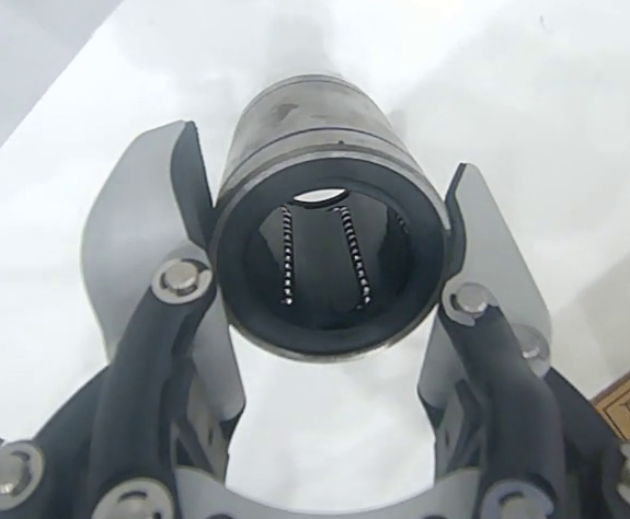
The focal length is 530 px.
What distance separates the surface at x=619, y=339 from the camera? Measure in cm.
27.1 cm.
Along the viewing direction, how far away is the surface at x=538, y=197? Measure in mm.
217 mm.
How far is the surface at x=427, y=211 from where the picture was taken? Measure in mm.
102 mm.
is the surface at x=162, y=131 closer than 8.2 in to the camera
Yes.
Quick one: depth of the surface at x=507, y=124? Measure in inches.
7.7 in.
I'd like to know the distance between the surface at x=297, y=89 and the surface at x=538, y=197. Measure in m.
0.129 m.
